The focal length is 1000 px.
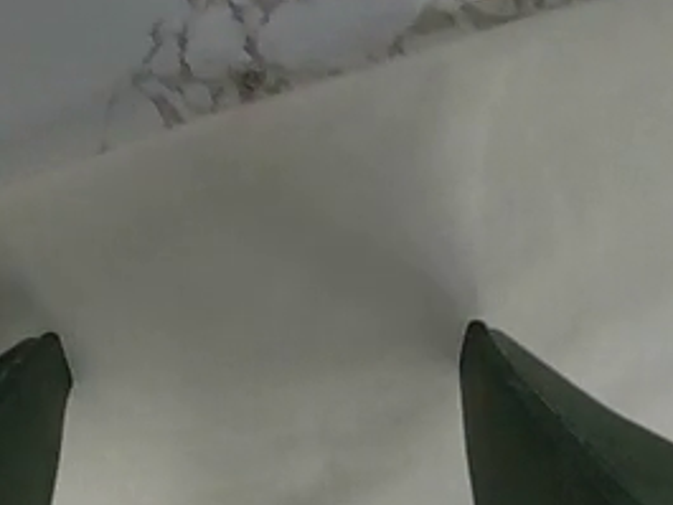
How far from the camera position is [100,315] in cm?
14.8

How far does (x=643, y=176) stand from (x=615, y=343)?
0.030m

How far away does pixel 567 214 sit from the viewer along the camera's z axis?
0.150 meters

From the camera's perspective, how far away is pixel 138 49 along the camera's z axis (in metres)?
0.129

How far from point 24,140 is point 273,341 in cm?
4.8

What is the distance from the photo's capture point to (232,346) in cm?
15.4

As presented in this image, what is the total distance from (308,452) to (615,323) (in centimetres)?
5.4

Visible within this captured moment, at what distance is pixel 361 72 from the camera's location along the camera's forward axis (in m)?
0.135

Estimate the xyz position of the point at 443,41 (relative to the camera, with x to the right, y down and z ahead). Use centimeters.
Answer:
(1.4, -2.8, 13.4)

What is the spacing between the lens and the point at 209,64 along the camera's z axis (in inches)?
5.18

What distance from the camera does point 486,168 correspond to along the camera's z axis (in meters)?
0.144

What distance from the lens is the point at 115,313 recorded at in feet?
0.486

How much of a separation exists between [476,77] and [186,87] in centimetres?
3.9

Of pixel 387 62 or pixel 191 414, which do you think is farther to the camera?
pixel 191 414

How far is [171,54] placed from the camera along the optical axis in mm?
130

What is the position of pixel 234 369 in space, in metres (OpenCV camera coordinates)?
(-0.016, 0.018, 0.156)

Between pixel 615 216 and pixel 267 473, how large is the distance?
70 mm

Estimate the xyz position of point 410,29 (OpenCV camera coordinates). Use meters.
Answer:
(0.010, -0.030, 0.133)
